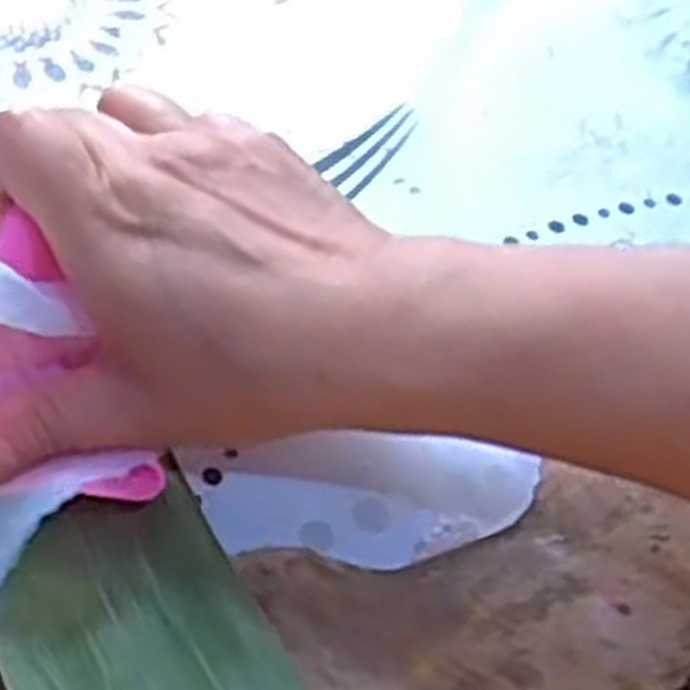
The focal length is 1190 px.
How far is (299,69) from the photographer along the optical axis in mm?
429

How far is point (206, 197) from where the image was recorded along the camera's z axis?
29.3 centimetres

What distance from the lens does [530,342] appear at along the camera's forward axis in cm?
28.1

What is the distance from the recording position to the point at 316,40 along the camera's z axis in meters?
0.440

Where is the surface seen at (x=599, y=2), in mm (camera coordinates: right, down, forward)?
(101, -138, 490)

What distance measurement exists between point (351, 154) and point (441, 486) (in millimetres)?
132

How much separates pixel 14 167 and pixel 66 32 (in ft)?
0.494

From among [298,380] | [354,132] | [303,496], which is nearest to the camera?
[298,380]

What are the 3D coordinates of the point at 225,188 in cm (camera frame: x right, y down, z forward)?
(-3.0, -3.9, 29.6)

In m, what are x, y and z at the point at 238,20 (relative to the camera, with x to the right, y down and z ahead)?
(-0.040, -0.123, 0.442)

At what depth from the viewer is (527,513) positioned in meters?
0.329

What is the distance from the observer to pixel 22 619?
284 millimetres

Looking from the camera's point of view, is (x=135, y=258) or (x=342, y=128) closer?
(x=135, y=258)

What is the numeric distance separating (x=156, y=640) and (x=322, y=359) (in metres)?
0.079

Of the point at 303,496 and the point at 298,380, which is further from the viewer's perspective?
the point at 303,496

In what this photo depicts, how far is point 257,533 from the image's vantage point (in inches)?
12.24

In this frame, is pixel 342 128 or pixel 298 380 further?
pixel 342 128

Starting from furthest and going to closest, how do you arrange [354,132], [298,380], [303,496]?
[354,132] → [303,496] → [298,380]

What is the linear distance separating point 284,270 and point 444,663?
103 millimetres

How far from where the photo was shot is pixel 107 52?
415mm

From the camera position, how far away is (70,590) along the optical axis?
11.50 inches

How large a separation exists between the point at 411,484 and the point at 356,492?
0.015m

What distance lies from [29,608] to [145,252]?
91 mm
